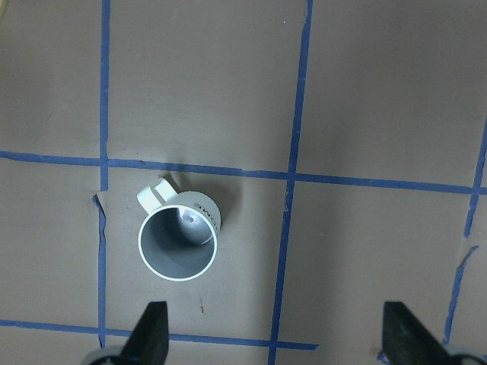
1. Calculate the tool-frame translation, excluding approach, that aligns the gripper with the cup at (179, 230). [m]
Move 0.101 meters to the left and 0.038 meters down.
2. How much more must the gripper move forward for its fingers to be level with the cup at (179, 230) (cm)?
Roughly 30.2 centimeters.
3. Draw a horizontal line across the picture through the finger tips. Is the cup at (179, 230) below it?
No.
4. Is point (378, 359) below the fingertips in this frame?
Yes.
